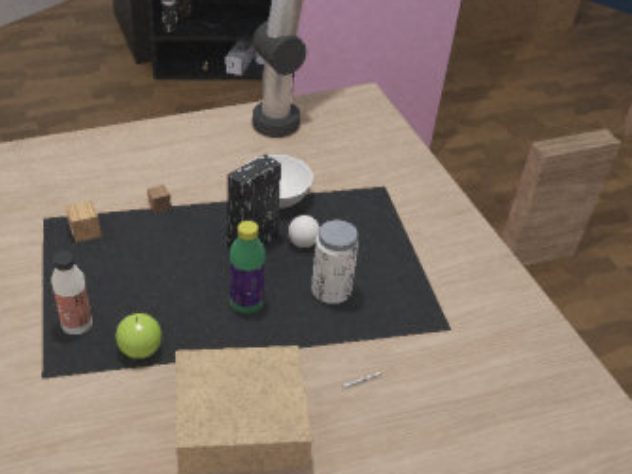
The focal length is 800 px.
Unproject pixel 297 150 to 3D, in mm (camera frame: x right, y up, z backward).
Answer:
(-40, 176, -1682)

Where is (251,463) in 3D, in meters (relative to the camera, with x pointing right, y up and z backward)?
(-0.087, -0.311, -1.079)

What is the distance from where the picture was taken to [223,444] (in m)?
1.044

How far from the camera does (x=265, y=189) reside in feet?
4.477

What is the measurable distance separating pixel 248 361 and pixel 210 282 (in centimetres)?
25.2

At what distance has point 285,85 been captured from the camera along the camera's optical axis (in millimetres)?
1657

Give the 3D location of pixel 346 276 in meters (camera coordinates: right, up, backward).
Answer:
(0.049, -0.065, -1.313)

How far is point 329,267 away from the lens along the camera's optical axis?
1.294 metres

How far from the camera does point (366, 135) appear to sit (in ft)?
5.708

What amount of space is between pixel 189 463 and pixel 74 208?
22.39 inches

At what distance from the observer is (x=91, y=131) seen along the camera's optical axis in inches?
66.37

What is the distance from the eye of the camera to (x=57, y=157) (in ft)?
5.278

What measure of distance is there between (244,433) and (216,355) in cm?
14.3

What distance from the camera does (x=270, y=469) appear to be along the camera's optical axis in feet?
3.590

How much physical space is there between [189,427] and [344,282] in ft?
1.260

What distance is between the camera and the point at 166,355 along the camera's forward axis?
4.063ft
